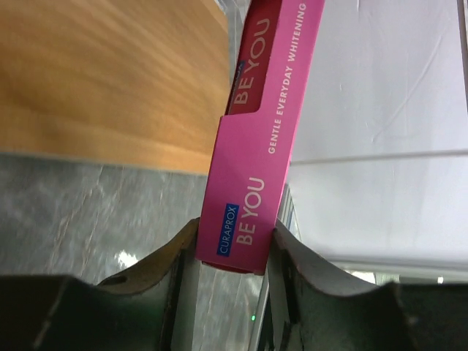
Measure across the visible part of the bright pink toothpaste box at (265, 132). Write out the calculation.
Physical size ≈ 3.1 cm
Endpoints: (219, 123), (293, 139)
Apparent size = √((293 − 219)² + (139 − 123)²) = 76 px
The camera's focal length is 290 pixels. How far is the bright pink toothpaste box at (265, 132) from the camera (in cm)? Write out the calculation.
Depth = focal length × physical size ÷ apparent size = 290 × 3.1 ÷ 76 = 11.8 cm
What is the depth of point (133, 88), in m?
0.179
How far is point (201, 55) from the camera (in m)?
0.262
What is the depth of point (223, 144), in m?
0.117
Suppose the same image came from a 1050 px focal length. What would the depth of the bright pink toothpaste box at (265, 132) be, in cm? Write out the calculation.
Depth = focal length × physical size ÷ apparent size = 1050 × 3.1 ÷ 76 = 42.8 cm
